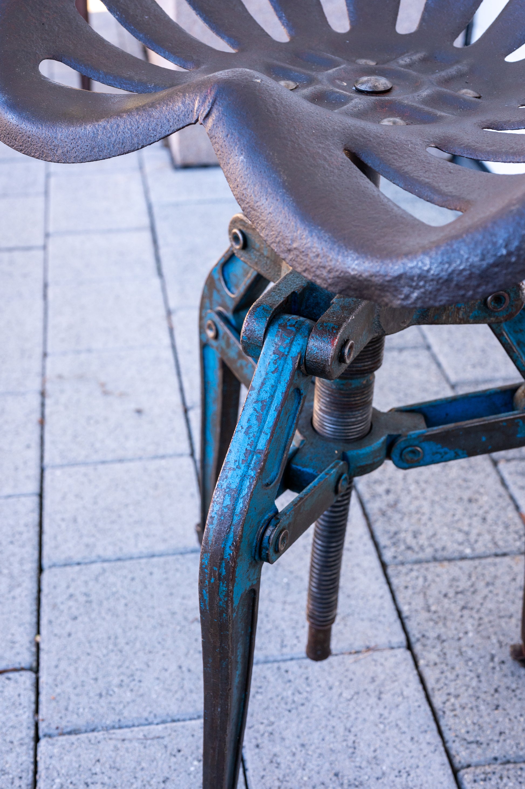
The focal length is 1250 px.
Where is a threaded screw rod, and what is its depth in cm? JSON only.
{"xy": [330, 529], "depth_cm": 113.0}
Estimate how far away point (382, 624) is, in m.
1.292
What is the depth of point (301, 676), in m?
1.237
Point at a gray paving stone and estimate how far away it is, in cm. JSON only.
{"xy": [120, 645], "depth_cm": 126.7}
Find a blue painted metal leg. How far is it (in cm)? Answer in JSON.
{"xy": [223, 361], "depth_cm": 116.5}
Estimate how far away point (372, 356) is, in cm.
104.9
